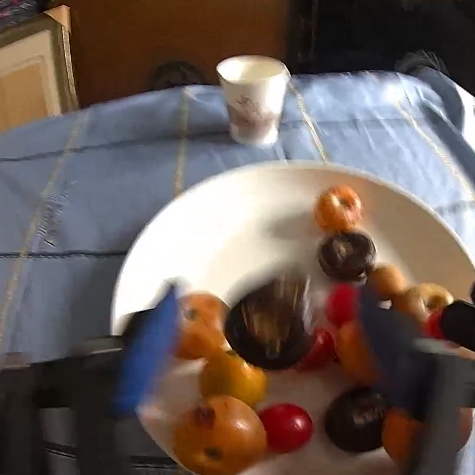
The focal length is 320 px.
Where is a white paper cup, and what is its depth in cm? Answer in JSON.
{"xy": [252, 99], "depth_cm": 31.4}
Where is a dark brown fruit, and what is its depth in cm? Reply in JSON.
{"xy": [272, 329], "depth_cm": 10.3}
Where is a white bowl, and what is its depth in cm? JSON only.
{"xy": [250, 225], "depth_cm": 26.2}
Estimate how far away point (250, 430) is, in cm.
11.7
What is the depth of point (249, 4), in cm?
95.7
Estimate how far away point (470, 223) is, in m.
0.285
